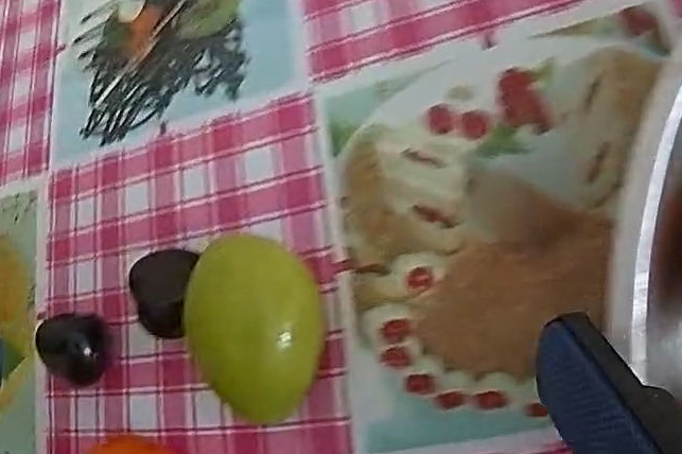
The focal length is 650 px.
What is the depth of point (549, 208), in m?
0.17
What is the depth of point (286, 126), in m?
0.22
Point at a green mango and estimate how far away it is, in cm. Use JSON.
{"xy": [252, 297], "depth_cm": 17.0}
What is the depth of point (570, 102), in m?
0.18
